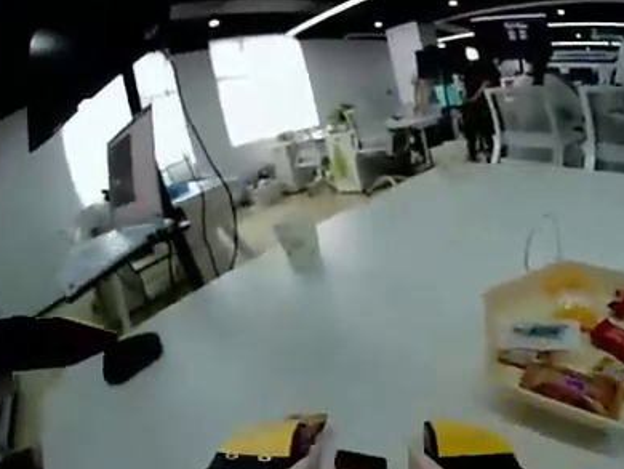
Prompt: How far does the camera sit from the container at (586,349)? Tell me briefly.
Response: 0.20 metres or so.

Prompt: depth check: the surface at (220,64) beyond the surface at (616,236)? Reply YES or NO.
Response: YES

Prompt: Let me check the distance from the surface at (588,456) to the container at (586,349). Tell me briefly.
Response: Just about 0.10 metres.

Prompt: Taking 0.06 metres as the threshold, is the surface at (588,456) beyond it from the camera? Reply YES or NO.
Response: YES

Prompt: Distance from the surface at (253,170) to the surface at (564,18)? Tell me briefly.
Response: 5.95 metres

